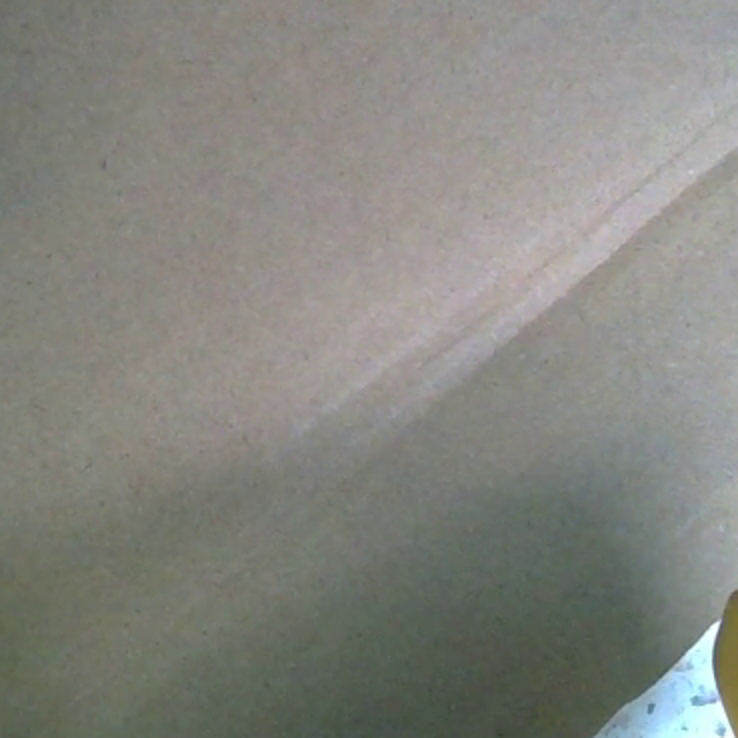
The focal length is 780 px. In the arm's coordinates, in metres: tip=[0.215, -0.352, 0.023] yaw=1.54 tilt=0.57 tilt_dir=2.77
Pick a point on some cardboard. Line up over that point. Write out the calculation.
Cardboard: at (345, 293)
Going straight down, the gripper lands at: (315, 607)
Error right in the image ≈ 0.005 m
Error up in the image ≈ 0.041 m
Image right, in the arm's axes = (cos(yaw), sin(yaw)) = (cos(1.54), sin(1.54)) = (0.031, 1.000)
Image up, in the arm's axes = (-sin(yaw), cos(yaw)) = (-1.000, 0.031)
Move = error right * image right + error up * image up = 0.005 * (0.031, 1.000) + 0.041 * (-1.000, 0.031) = (-0.041, 0.006) m
New position = tip + move = (0.215, -0.352) + (-0.041, 0.006) = (0.174, -0.346) m
Length of the move = sqrt((-0.041)^2 + 0.006^2) = 0.041 m
Already lined up (within 0.02 m)? 0.041 >= 0.02, so no
